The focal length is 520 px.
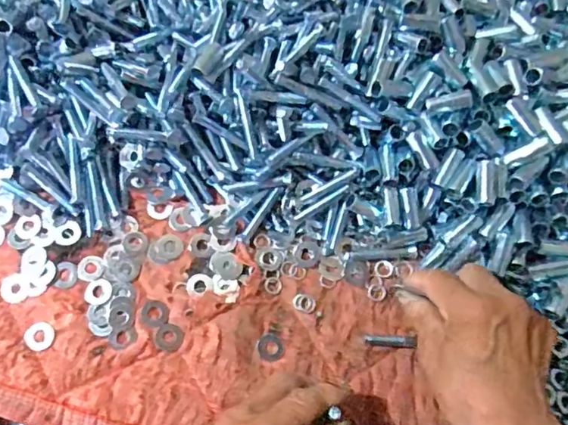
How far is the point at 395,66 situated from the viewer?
437mm

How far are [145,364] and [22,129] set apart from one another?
0.212 metres

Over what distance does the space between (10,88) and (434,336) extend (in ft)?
1.229

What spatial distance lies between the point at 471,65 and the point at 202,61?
0.216m

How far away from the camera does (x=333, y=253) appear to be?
1.449 feet

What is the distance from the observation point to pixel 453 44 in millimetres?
438

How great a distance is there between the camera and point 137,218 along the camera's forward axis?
0.432 m

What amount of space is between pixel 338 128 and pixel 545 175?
0.529 ft

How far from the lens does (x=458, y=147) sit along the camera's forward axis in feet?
1.389

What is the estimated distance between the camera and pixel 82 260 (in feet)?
1.368

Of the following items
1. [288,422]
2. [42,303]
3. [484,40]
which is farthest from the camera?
[484,40]

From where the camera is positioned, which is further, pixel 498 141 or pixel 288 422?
pixel 498 141

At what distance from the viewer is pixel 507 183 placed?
409mm

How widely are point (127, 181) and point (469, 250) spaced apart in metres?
0.285

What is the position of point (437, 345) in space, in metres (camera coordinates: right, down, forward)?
(0.105, 0.092, 0.367)

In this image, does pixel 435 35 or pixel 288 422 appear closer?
pixel 288 422

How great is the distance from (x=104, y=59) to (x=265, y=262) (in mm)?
219

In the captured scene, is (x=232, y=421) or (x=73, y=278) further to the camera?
(x=73, y=278)

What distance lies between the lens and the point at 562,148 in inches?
16.22

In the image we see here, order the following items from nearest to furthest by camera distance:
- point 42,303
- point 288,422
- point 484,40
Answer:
point 288,422
point 42,303
point 484,40

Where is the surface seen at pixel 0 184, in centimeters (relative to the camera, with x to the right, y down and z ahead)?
(-23.7, -2.4, 41.9)

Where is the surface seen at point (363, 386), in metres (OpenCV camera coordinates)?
(0.062, 0.137, 0.413)

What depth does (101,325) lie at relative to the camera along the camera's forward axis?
0.402 m
